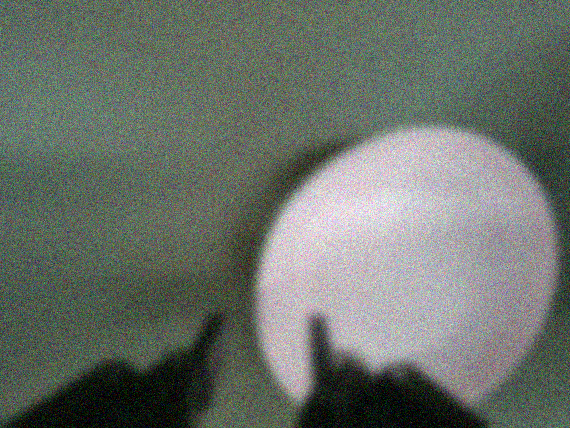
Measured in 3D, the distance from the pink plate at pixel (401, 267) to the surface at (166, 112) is 7.1 inches.
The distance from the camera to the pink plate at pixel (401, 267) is 9.2 inches.
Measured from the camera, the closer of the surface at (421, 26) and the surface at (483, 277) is the surface at (421, 26).
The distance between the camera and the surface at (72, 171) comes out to 8.1 inches.
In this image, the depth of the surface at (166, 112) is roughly 8.0 inches.
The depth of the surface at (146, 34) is 7.6 inches.
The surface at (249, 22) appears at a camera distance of 7.8 inches.
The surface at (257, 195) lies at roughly 8.7 inches from the camera.
